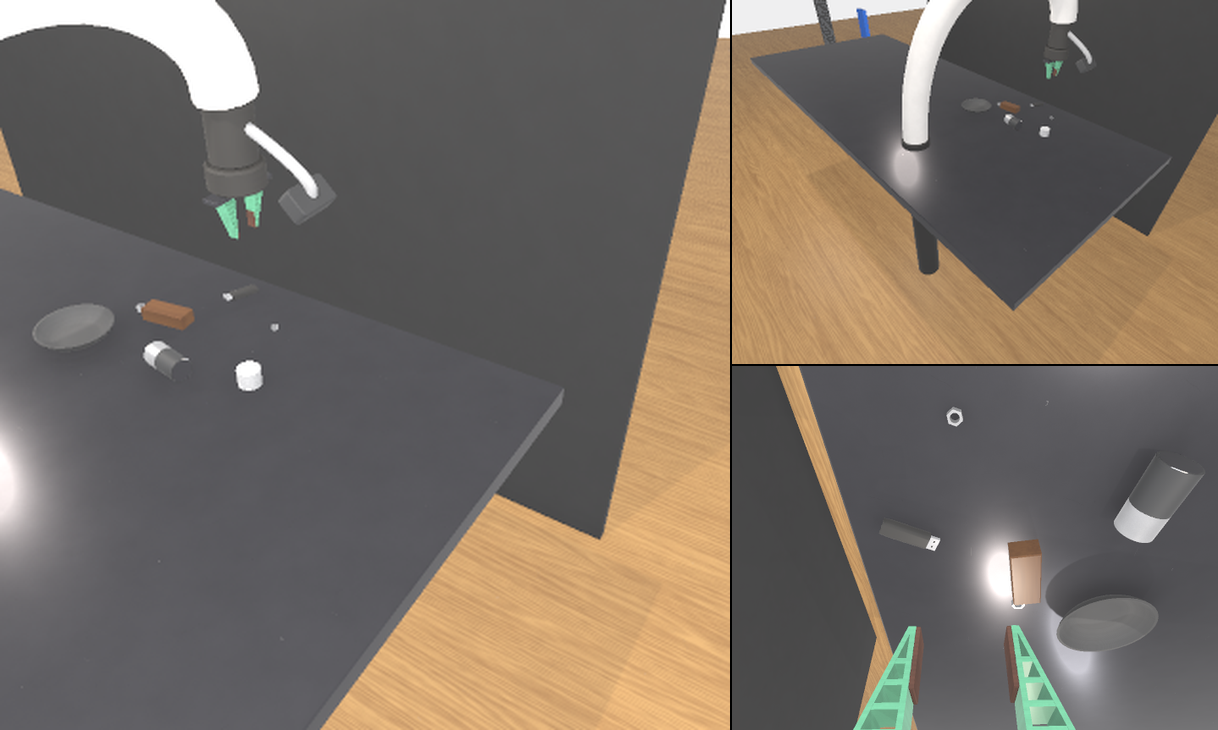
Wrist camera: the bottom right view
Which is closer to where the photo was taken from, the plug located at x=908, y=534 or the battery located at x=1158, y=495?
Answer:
The battery.
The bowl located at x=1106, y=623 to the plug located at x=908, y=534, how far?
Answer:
Approximately 264 millimetres.
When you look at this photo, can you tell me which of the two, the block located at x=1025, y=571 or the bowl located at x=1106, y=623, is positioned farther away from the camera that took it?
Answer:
The bowl.
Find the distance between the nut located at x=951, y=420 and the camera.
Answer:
Approximately 203 millimetres.
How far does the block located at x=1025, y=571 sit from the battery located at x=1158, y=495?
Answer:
Approximately 118 millimetres.
